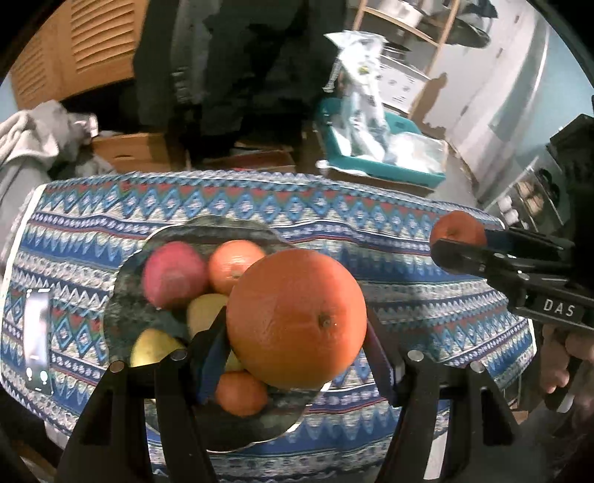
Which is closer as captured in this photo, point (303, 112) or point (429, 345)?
point (429, 345)

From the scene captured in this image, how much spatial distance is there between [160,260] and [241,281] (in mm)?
143

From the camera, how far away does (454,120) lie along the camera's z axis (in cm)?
129.4

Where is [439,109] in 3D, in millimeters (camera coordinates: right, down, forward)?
(1113, -1093, 1241)

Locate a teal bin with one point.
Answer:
[386,163]

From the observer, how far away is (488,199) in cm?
111.3

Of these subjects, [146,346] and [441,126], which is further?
[441,126]

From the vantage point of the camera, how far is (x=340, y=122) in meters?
0.498

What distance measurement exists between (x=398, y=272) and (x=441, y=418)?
23.2cm

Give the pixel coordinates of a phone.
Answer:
(37, 336)

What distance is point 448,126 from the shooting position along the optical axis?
1.367 meters

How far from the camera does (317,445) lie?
0.175 meters

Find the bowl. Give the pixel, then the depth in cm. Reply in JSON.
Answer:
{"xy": [126, 297], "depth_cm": 22.1}

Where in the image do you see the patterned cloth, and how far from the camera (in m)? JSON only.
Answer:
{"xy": [408, 297], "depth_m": 0.300}

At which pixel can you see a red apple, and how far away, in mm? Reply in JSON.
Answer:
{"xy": [172, 273], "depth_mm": 190}

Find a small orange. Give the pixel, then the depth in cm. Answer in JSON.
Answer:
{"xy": [241, 392], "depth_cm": 16.8}

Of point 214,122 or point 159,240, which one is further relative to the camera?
point 214,122

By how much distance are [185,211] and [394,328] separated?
1.054 feet

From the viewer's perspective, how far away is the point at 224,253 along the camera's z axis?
0.217 metres

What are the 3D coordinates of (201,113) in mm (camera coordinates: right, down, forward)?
(-201, -295, 394)

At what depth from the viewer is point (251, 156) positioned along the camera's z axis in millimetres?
693

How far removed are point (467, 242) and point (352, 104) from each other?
448 mm

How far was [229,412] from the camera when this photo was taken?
0.543ft
